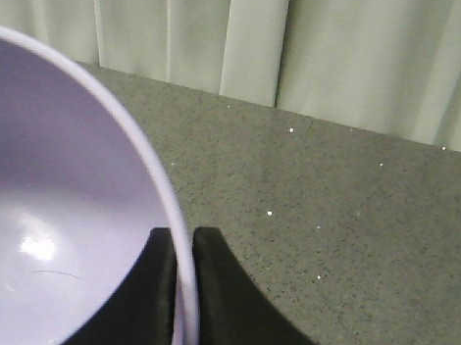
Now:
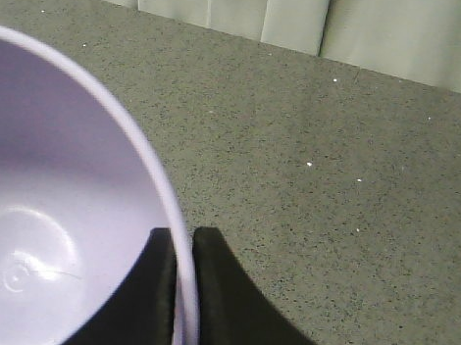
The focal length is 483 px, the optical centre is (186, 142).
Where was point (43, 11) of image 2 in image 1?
hidden
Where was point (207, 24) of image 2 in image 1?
[167, 78]
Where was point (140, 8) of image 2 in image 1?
[102, 64]
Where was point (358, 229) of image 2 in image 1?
[319, 277]
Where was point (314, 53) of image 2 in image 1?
[270, 105]
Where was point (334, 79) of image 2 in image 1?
[291, 129]
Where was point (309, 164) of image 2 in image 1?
[269, 212]
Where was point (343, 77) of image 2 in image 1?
[299, 127]
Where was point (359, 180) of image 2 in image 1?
[318, 227]
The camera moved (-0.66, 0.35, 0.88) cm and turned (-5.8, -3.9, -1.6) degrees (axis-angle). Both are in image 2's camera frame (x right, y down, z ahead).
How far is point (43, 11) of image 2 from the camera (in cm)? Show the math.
Match in image 1: hidden, so can't triangulate
Estimated depth ≈ 84.3 cm
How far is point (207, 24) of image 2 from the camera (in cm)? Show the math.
Match in image 1: (167, 78)
Lens distortion: small
With the camera's turn undone = (167, 78) rotated by (5.8, 3.9, 1.6) degrees = (202, 27)
Disparity in x = 202 − 207 = -5 px, too small to triangulate
Estimated depth ≈ 80.8 cm
